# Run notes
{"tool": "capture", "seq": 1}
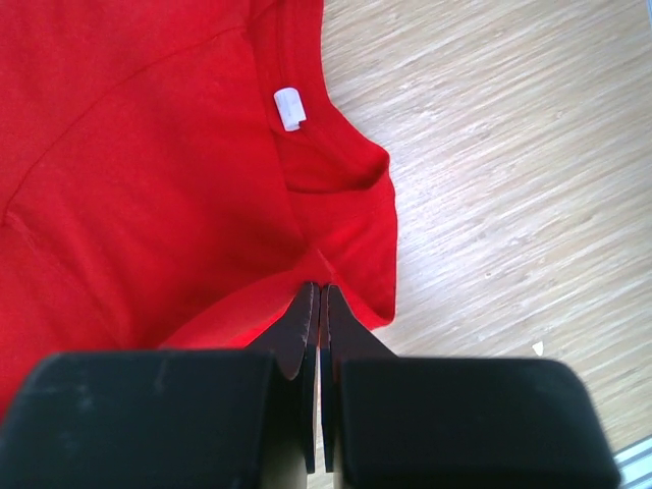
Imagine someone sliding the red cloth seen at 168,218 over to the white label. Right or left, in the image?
right
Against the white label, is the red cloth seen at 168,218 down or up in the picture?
down
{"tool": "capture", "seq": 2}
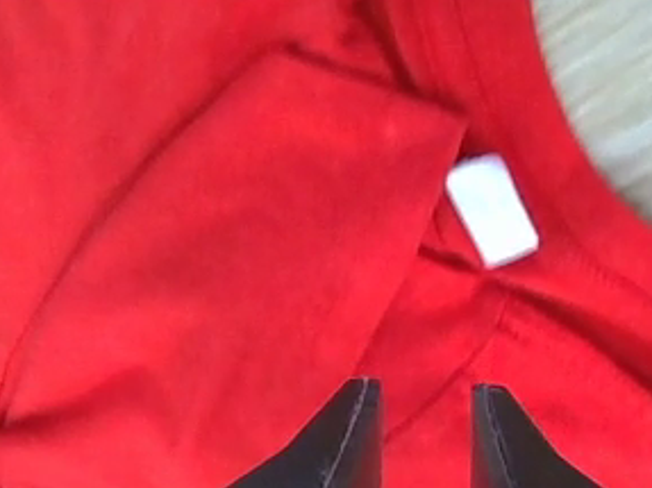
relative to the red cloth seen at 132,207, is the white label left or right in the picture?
right
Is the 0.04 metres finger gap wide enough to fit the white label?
yes
